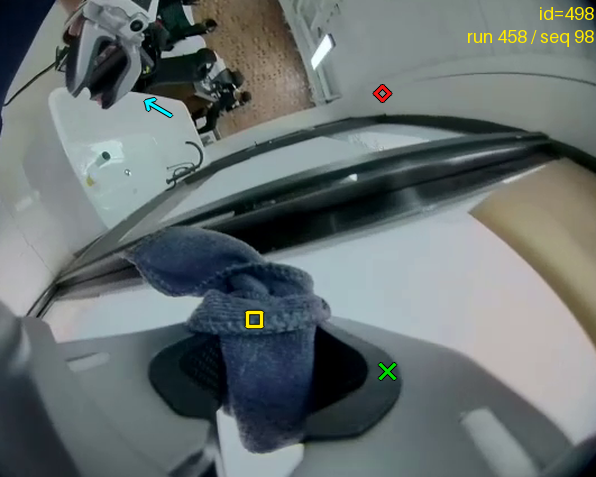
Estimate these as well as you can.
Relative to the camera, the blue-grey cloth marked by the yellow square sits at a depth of 0.065 meters.
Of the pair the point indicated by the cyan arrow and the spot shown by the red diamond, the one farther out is the spot shown by the red diamond.
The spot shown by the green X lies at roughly 0.049 meters from the camera.
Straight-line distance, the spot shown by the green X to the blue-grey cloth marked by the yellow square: 0.054 meters.
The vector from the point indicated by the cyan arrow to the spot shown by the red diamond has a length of 2.347 meters.
